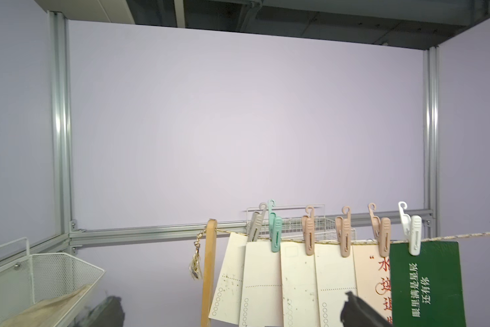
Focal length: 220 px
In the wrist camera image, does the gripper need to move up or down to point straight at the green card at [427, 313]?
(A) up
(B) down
B
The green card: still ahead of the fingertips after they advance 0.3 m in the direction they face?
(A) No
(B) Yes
A
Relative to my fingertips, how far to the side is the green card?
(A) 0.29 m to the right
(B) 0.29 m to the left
A
